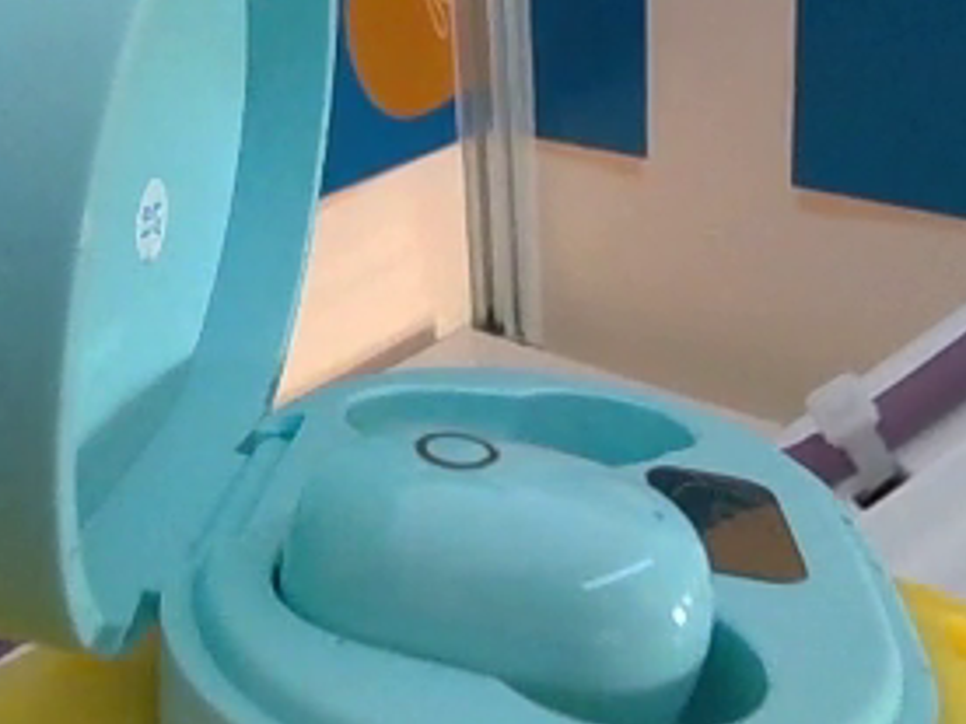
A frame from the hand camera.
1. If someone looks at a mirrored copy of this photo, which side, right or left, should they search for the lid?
right
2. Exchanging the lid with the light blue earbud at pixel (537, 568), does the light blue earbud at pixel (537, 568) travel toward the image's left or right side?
left
